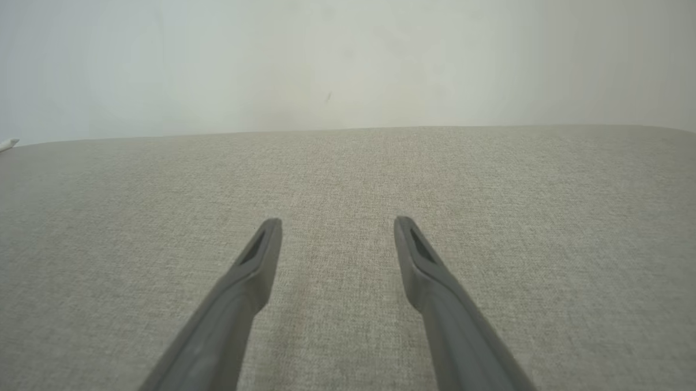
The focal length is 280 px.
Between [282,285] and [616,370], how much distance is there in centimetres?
14.1

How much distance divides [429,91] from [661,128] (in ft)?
0.95

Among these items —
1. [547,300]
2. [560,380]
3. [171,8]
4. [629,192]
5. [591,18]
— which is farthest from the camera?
[171,8]

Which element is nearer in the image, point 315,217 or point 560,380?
point 560,380

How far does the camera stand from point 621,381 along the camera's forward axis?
9.2cm

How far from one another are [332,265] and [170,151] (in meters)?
0.23

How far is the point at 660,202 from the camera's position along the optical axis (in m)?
0.17

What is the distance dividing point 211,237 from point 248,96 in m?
0.40

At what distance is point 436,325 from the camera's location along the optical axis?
2.83 inches

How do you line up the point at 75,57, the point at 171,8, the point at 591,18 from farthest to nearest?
the point at 75,57, the point at 171,8, the point at 591,18

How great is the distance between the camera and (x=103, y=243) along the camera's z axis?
166mm

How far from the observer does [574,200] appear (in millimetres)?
179

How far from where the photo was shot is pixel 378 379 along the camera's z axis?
0.10 metres

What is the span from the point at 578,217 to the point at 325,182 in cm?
16.3

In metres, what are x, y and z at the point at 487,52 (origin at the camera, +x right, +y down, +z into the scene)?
(0.202, -0.207, 0.418)

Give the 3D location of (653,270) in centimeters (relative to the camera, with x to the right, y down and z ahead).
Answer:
(15.3, 3.7, 13.0)

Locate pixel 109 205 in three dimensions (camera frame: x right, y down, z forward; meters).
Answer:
(-0.175, 0.007, 0.201)

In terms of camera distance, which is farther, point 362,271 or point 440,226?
point 440,226

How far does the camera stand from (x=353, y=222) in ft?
0.56

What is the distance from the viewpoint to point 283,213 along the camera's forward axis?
7.09 inches

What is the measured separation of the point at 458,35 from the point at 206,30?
383 millimetres

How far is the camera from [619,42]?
0.39m

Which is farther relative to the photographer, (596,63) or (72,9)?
(72,9)
